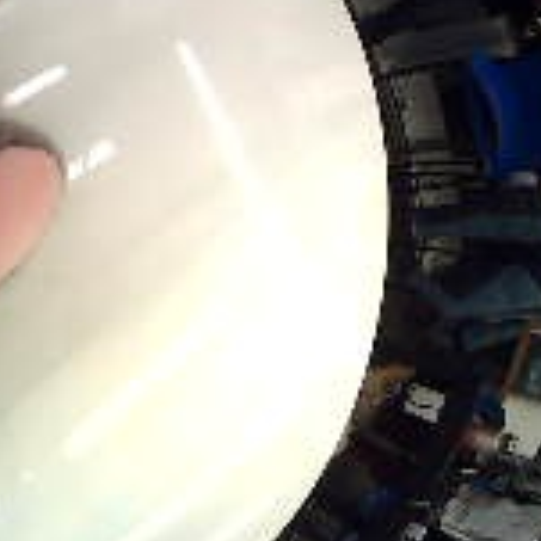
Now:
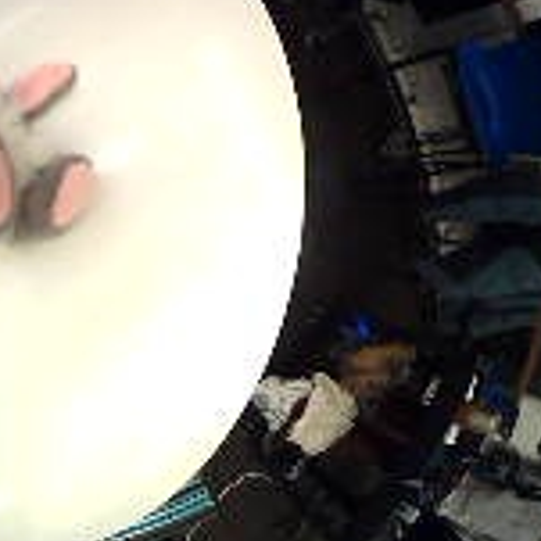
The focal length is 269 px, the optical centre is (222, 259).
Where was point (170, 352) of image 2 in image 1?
[230, 503]
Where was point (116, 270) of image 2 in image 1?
[157, 443]
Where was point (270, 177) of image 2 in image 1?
[363, 251]
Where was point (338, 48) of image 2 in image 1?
hidden
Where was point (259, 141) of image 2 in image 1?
[354, 199]
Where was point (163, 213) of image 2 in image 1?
[230, 341]
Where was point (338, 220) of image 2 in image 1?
hidden
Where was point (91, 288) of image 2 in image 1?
[119, 473]
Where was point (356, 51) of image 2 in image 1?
hidden
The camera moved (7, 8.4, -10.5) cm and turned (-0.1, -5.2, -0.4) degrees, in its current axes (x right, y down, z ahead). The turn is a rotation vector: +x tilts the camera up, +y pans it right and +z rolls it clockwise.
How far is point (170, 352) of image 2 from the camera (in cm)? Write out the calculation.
In image 1: (230, 503)
Lens distortion: too large to triangulate
Depth by eye ≈ 25.6 cm
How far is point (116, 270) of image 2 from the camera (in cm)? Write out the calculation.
In image 1: (157, 443)
Lens distortion: too large to triangulate
Depth by eye ≈ 22.7 cm
